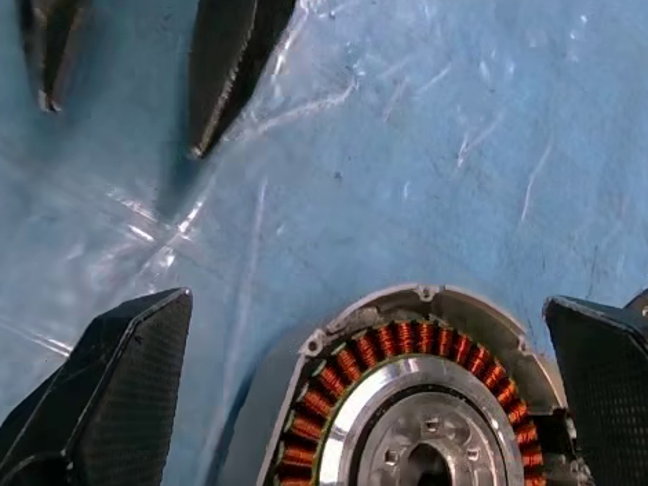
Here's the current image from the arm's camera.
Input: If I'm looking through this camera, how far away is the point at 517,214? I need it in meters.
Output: 0.207 m
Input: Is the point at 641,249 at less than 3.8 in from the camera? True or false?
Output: False
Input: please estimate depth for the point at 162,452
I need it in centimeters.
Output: 8.5 cm
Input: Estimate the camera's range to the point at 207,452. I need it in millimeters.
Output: 129 mm
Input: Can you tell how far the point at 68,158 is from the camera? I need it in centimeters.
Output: 13.3 cm
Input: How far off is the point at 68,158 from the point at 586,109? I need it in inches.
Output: 8.7 in
